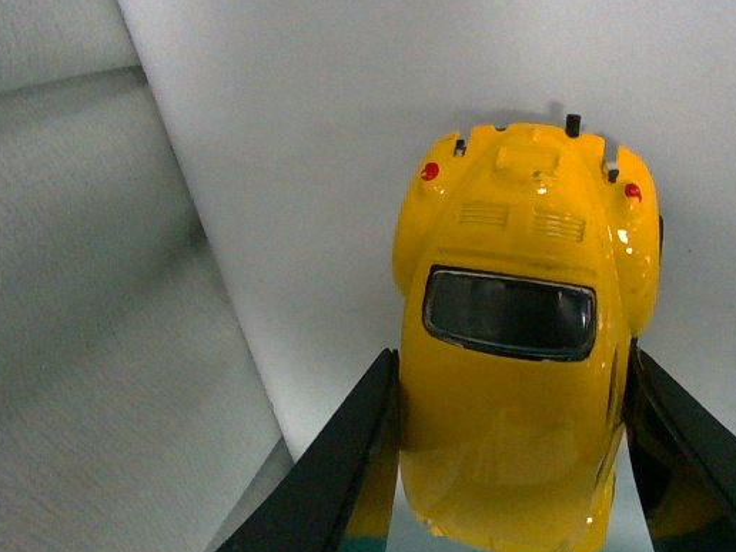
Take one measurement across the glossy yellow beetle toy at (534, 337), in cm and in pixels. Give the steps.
Actual size ≈ 3.4 cm
Endpoints: (402, 329), (629, 344)
Size in pixels = √((629 - 402)² + (344 - 329)²) = 227 px
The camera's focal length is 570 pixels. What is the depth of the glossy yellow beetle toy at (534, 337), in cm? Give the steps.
Distance = focal length · actual size / size in pixels = 570 · 3.4 / 227 = 8.5 cm
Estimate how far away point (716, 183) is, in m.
0.100
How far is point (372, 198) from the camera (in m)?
0.126
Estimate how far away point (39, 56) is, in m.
0.110
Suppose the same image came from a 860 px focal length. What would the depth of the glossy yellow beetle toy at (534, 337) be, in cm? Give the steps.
Distance = focal length · actual size / size in pixels = 860 · 3.4 / 227 = 12.9 cm
